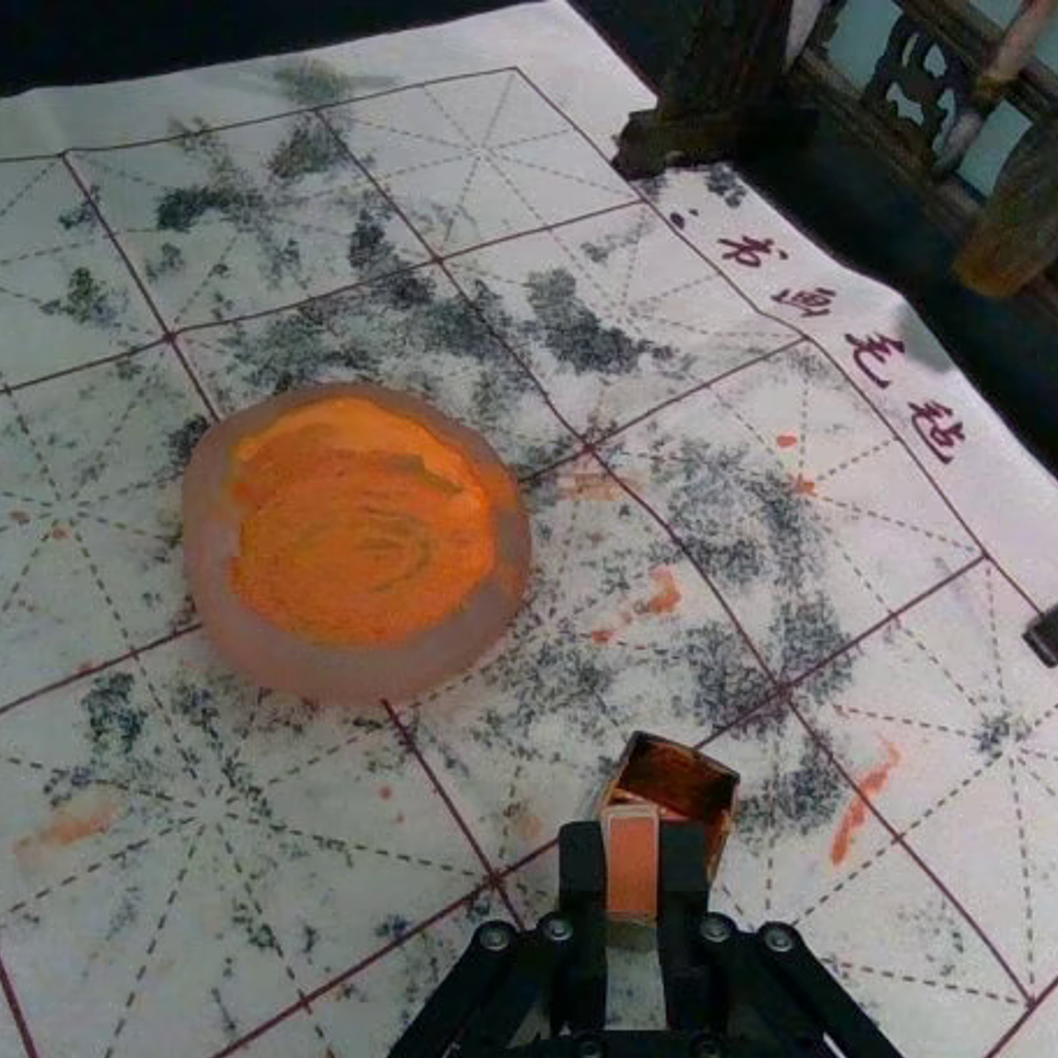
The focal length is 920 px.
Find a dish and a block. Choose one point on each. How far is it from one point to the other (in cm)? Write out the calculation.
Dish: at (325, 671), depth ≈ 23.1 cm
Block: at (632, 873), depth ≈ 15.1 cm
Gap in the image plane ≈ 7.7 cm
Depth gap = 23.1 - 15.1 = 8.0 cm
Distance = √(gap in the image plane² + depth gap²) = √(7.7² + 8.0²) = 11.1 cm
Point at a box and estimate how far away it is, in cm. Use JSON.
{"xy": [694, 776], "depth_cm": 21.1}
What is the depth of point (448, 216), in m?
0.350
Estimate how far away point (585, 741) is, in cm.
24.3
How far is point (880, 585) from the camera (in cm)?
29.0
